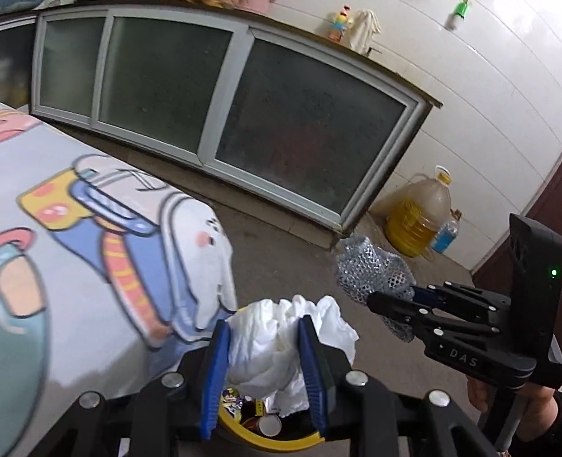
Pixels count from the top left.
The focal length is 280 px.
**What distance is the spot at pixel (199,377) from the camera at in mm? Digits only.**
72

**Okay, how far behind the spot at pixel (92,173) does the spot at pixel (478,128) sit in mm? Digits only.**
996

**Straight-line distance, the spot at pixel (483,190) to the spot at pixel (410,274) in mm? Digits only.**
1648

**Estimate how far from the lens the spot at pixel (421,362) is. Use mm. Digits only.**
898

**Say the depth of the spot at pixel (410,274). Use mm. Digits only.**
218

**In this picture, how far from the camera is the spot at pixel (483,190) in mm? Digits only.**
1374

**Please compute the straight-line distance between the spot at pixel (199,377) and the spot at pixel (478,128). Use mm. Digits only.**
1708

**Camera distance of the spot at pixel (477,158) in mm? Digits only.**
1288

